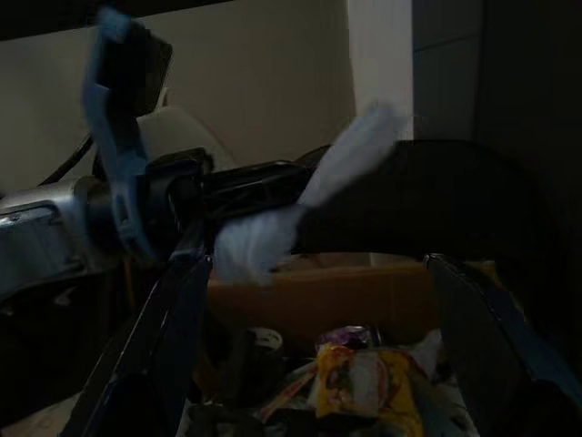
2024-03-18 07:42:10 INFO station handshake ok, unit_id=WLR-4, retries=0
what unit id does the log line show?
WLR-4
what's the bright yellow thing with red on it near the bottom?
it looks like a printed plastic packet, probably some kind of food or snack wrapper.
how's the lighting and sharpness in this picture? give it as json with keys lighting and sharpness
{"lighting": "very dim", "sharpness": "soft, with some blur"}
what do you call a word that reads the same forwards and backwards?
a palindrome
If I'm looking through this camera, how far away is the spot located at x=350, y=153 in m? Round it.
about 0.16 meters
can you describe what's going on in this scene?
a robot arm reaches in from the left, with a wispy white piece of soft material at its gripper. below it is an open cardboard box full of mixed packets and other bits, and there's a pale wall and a big dark shape behind.
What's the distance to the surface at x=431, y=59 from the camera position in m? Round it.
about 0.52 meters
